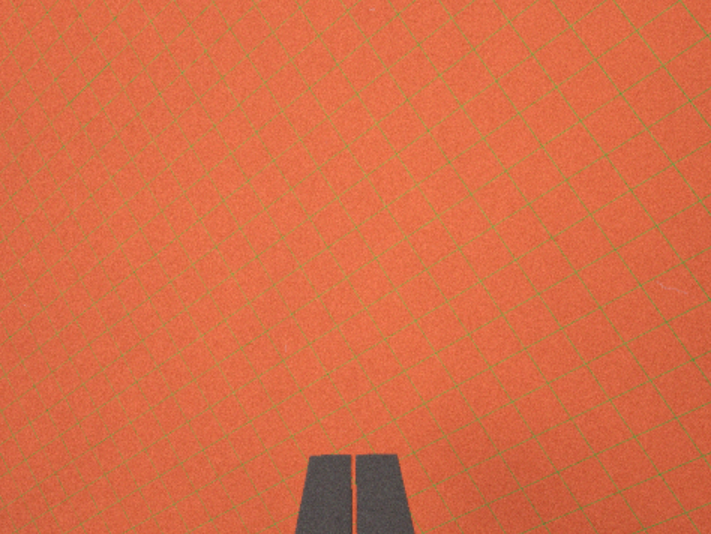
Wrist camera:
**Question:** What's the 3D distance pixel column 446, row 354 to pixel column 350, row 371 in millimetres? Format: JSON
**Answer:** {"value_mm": 32}

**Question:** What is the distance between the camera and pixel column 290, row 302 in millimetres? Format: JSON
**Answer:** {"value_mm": 157}

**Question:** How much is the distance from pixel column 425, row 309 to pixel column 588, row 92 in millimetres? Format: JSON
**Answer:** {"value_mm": 76}

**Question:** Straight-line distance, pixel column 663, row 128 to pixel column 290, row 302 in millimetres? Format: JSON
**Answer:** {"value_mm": 119}

